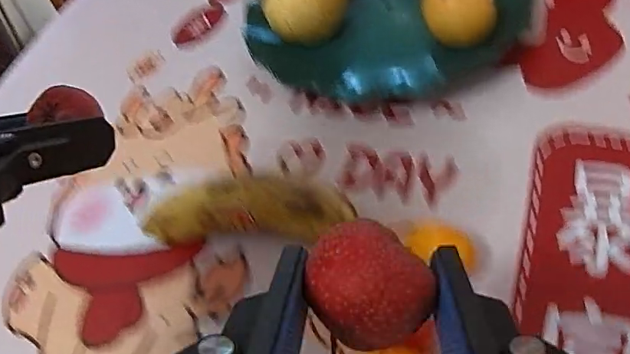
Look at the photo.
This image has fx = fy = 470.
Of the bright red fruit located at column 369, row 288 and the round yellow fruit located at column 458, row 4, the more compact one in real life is the bright red fruit.
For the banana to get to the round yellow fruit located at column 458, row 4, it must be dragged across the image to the right.
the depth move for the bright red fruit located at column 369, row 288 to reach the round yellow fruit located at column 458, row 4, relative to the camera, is farther
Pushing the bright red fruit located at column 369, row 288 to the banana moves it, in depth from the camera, farther
